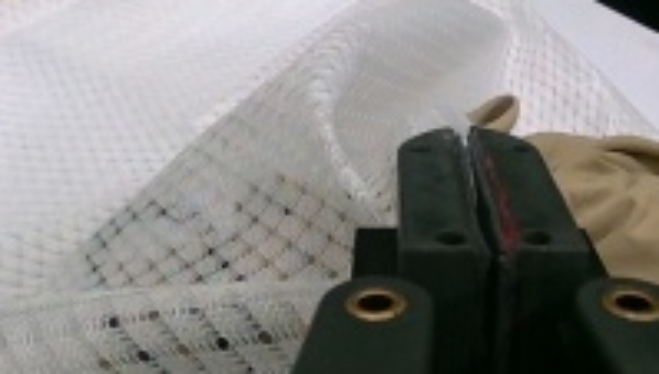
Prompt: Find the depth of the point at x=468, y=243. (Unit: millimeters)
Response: Roughly 82 mm.

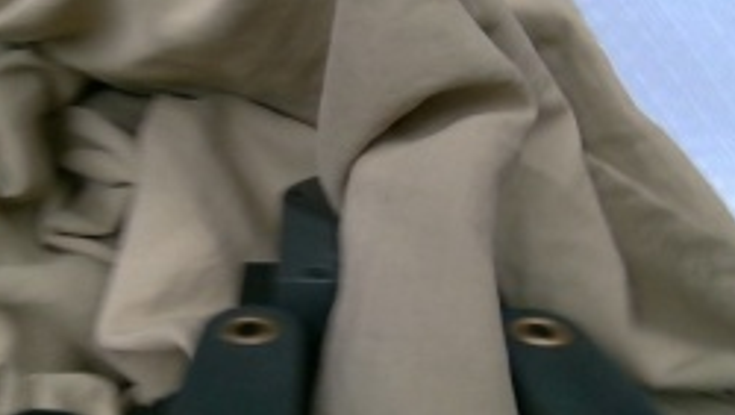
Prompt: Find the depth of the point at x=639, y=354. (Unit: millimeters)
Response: Roughly 101 mm.

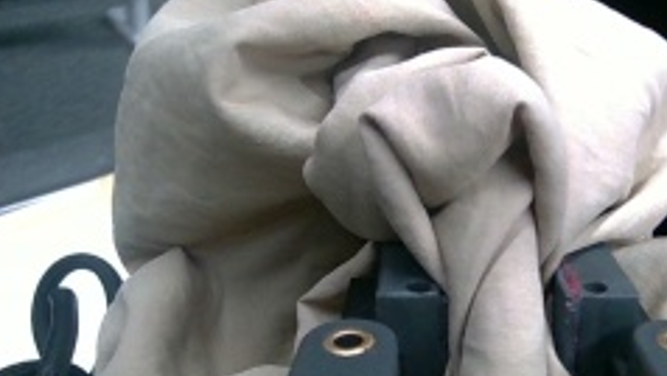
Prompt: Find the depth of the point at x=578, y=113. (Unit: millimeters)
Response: Roughly 89 mm.

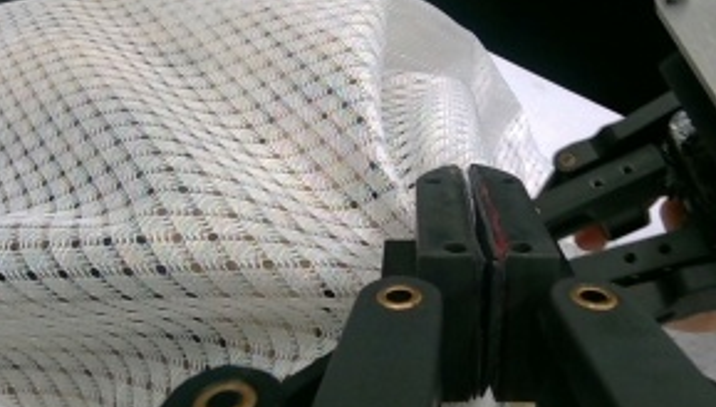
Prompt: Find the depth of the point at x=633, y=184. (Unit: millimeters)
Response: Roughly 174 mm.

